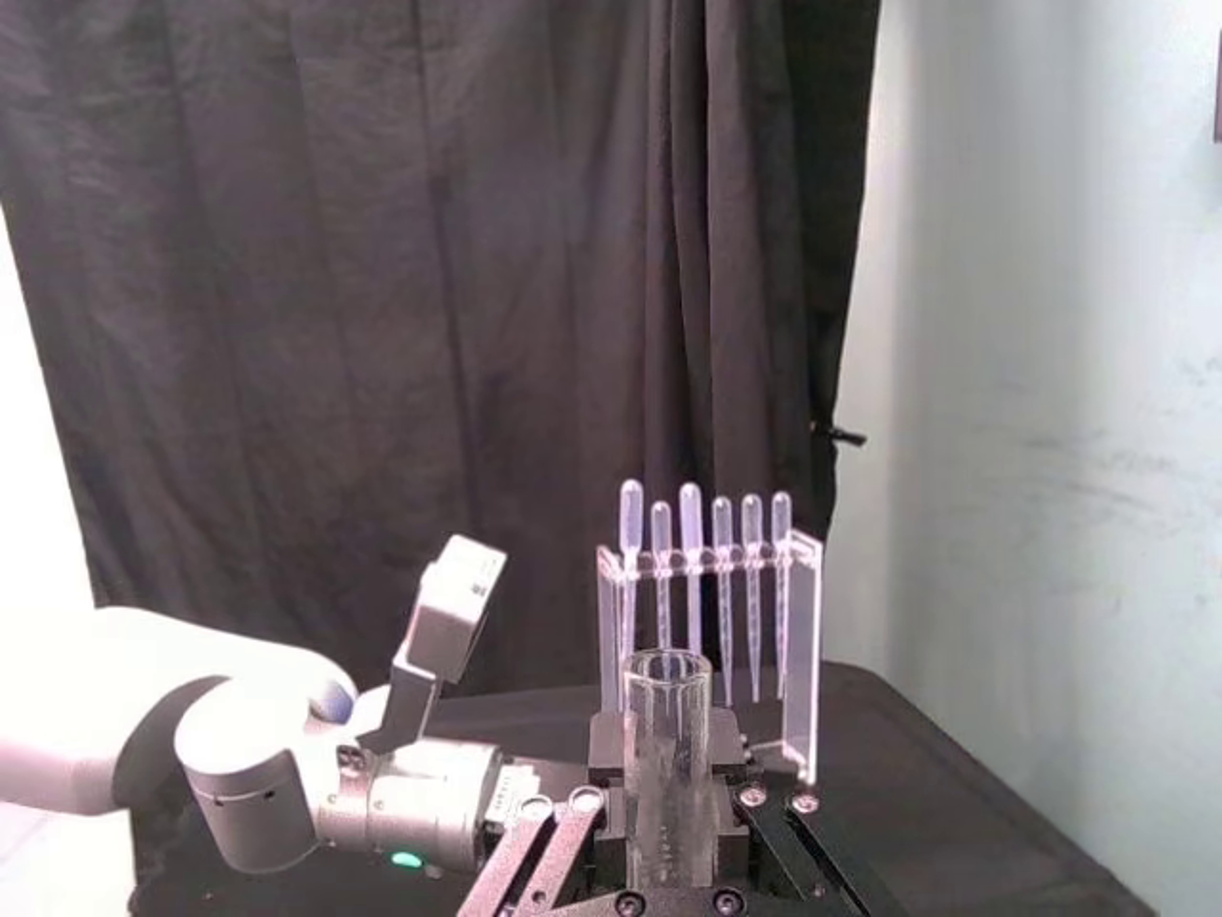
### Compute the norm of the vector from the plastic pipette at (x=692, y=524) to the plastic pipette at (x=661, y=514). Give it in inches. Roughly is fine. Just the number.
1

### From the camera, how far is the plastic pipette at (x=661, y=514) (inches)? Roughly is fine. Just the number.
21

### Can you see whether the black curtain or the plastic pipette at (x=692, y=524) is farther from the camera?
black curtain

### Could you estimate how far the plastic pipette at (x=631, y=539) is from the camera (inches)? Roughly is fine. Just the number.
21

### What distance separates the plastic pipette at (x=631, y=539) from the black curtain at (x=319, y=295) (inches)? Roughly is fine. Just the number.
34

